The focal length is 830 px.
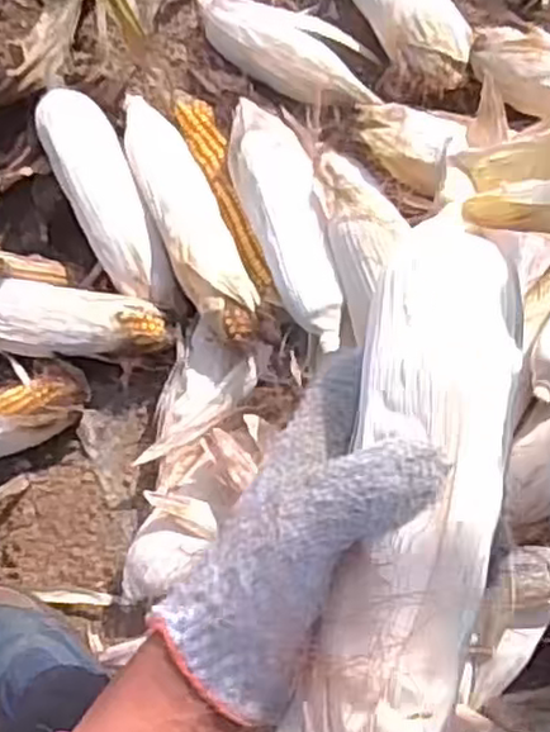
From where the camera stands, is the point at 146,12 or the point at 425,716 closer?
the point at 425,716

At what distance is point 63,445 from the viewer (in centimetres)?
78.5

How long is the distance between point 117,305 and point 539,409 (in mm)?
364

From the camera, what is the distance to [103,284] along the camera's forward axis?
0.801 m

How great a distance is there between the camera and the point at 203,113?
77.6 centimetres

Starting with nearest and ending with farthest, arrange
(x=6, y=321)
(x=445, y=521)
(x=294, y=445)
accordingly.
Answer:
(x=445, y=521) → (x=294, y=445) → (x=6, y=321)

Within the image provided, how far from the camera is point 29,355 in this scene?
29.81 inches

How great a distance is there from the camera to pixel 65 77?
826mm

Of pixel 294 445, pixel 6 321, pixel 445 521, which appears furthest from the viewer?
pixel 6 321

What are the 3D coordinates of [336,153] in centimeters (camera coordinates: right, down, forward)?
(5.6, -18.2, 73.0)

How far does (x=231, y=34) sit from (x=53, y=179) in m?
0.209

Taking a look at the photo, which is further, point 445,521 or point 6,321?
point 6,321

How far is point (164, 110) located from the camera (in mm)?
792

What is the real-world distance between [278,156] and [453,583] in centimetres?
49.8

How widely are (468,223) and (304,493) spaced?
117 mm

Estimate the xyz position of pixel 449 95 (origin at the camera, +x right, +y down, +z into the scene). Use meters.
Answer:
(0.154, -0.235, 0.727)

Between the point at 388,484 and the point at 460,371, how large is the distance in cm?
4.8

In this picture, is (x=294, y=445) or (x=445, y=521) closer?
(x=445, y=521)

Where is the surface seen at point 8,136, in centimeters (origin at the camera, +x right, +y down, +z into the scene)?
(-26.1, -22.8, 88.9)

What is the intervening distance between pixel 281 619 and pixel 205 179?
0.547 meters

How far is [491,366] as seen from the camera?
0.936 feet

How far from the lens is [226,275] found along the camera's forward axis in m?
0.711

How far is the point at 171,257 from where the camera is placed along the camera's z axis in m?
0.734
